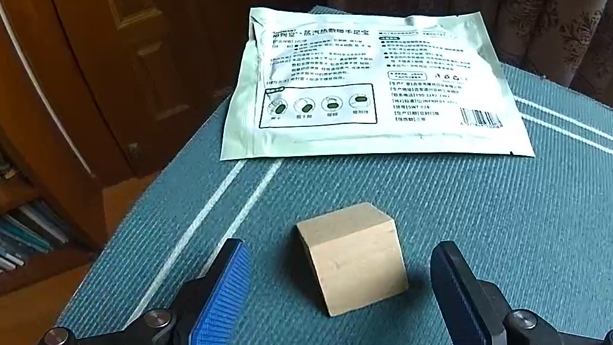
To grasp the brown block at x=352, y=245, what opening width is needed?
Around 2.9 cm.
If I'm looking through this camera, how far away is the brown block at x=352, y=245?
Around 11.5 cm.
